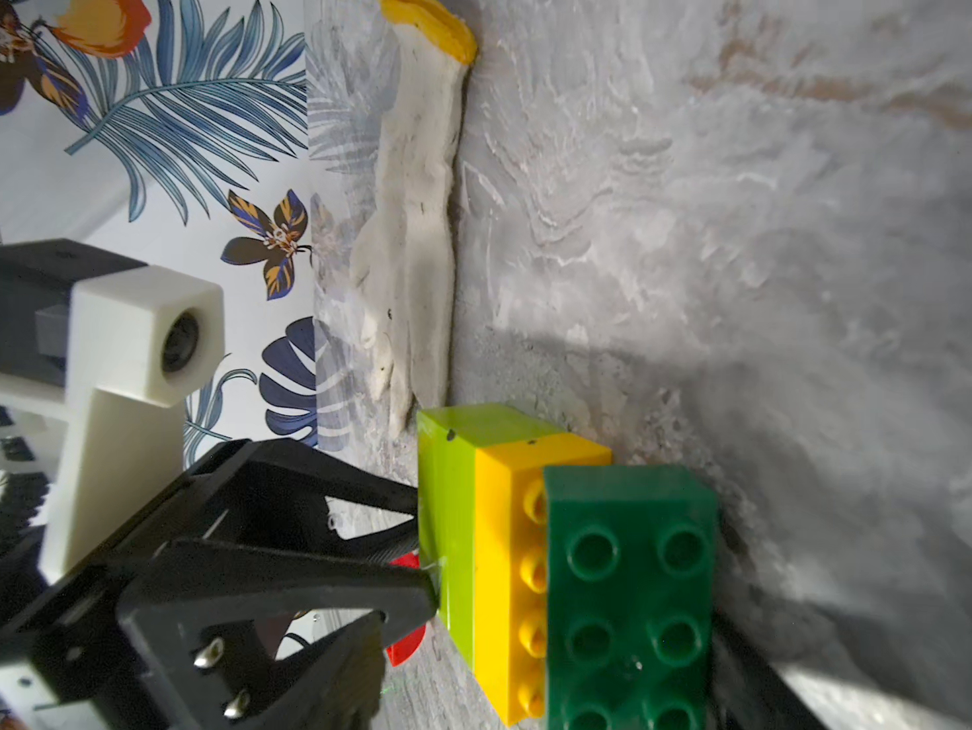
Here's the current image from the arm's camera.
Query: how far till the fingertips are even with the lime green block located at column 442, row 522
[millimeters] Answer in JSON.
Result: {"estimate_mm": 41}
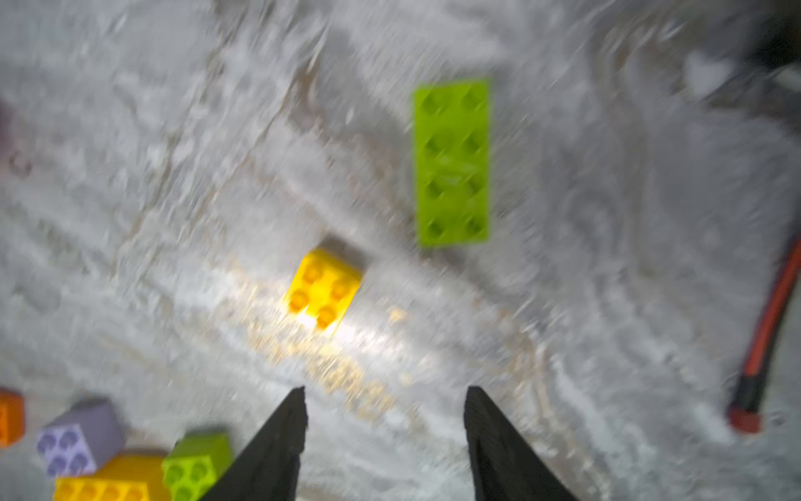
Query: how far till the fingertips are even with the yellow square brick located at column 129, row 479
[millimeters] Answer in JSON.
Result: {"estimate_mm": 37}
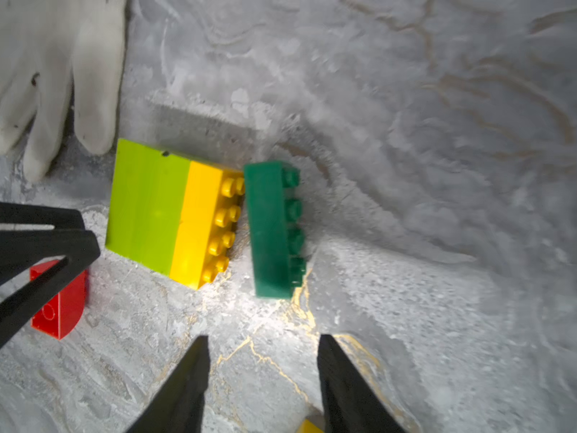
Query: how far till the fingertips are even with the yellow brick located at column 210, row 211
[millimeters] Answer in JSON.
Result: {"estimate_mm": 49}
